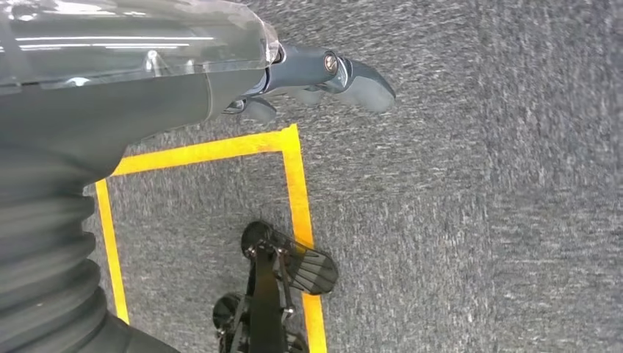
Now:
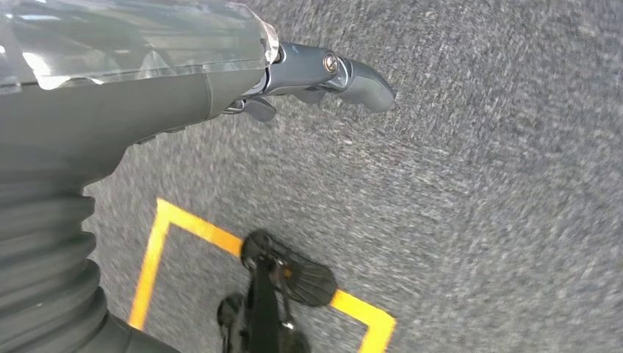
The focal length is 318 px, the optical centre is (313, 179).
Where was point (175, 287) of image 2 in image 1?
[180, 278]
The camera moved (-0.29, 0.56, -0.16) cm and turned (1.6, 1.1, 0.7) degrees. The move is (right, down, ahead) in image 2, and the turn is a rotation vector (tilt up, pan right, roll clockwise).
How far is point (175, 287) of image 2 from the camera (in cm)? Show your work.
Same point in image 1: (180, 278)
Lens distortion: small
Without the rotation = (180, 278) rotated by (-1.6, -1.1, -0.7) degrees = (173, 290)
Disparity in y = 290 - 287 = 3 px, too small to triangulate
Estimated depth ~ 57.4 cm
